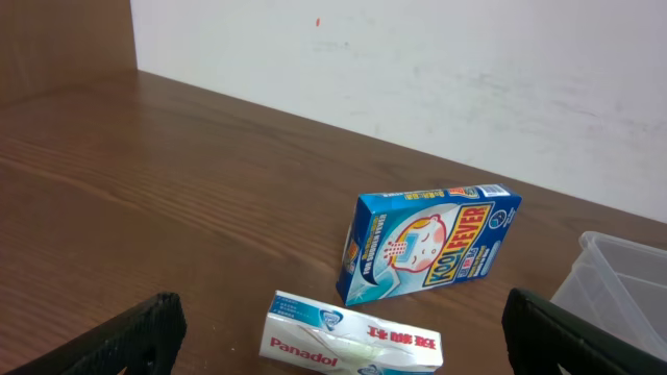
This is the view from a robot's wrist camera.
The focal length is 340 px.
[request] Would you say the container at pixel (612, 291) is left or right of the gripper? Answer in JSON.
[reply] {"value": "right"}
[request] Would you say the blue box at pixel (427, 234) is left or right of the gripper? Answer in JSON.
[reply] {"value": "right"}
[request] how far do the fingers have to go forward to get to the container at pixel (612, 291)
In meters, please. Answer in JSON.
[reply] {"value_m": 0.113}
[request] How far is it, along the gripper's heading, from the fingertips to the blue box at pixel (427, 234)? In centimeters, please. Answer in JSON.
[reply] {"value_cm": 17.5}
